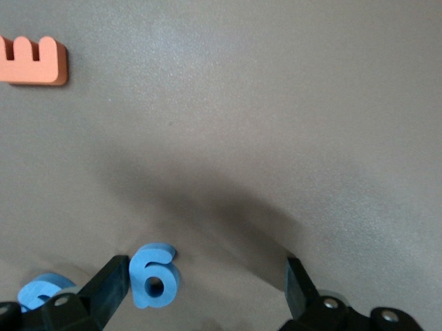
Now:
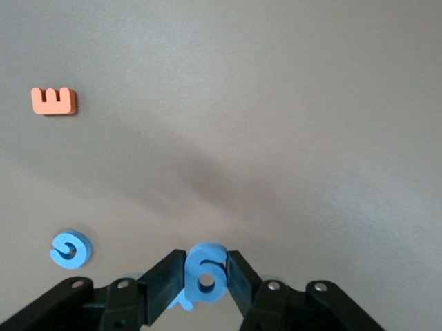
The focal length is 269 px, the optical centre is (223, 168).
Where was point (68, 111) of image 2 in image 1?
[53, 79]
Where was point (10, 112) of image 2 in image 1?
out of view
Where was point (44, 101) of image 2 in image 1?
[11, 58]
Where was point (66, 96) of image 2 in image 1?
[51, 54]
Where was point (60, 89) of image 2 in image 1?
[40, 40]
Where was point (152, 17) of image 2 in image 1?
out of view
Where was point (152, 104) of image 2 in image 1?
[196, 75]
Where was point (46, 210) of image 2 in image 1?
[10, 241]
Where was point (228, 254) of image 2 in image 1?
on the gripper
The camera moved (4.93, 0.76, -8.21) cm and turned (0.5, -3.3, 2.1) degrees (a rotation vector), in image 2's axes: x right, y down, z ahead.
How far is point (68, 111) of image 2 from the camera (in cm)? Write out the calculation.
In image 1: (53, 79)
Lens distortion: small
Without the rotation = (53, 79) rotated by (-0.5, 3.3, -2.1) degrees = (71, 90)
Shift in y = 90 - 111 = -21 px
Pixels from centre = 90 - 168 = -78 px
Depth = (focal length * move down - pixels from centre * move ahead) / shift = (269 * 0.76 - (-78) * (-8.21)) / (-21) = (204.44 - 640.38) / (-21) = -435.94 / (-21) = 20.8 cm
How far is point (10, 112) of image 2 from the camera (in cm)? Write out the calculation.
In image 1: out of view, so can't triangulate
Estimated depth ≈ 21.9 cm
